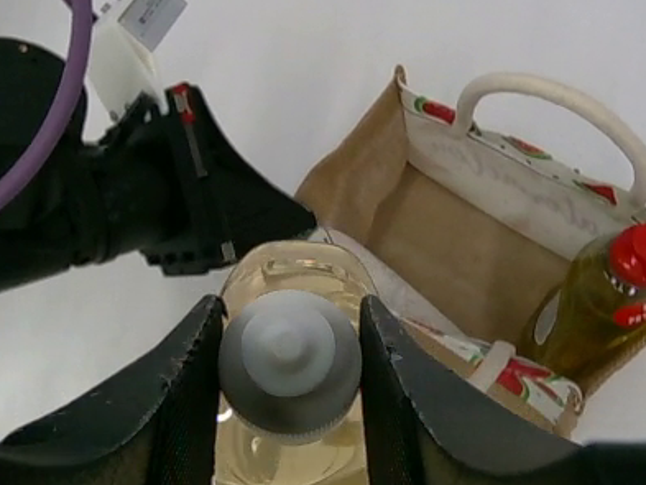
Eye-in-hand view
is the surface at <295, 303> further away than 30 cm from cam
No.
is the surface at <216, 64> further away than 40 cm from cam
Yes.
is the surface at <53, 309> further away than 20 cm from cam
Yes.
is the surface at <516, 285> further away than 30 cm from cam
Yes.
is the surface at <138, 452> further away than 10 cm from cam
No.
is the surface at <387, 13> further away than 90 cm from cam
No.
